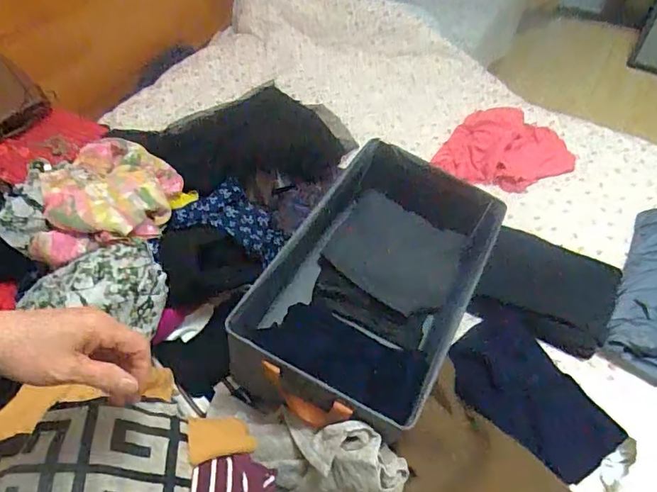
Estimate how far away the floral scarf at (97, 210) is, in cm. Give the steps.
Edges: (27, 248), (184, 201)
Real size ≈ 29.7 cm
Size in the image = √((184 − 27)² + (248 − 201)²) = 164 px
Focal length ≈ 490 px
Distance from the camera = focal length × real size / size in the image = 490 × 29.7 / 164 = 88.7 cm
